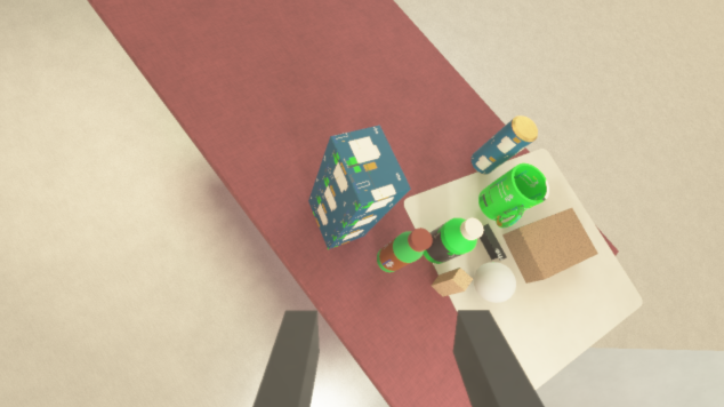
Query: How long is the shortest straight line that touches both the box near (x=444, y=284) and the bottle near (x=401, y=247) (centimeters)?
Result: 6
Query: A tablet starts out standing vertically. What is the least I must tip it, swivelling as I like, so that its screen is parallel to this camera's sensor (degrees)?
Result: 63
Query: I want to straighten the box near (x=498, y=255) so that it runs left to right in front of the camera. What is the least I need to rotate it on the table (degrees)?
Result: 65
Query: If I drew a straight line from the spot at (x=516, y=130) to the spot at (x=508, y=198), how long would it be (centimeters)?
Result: 11
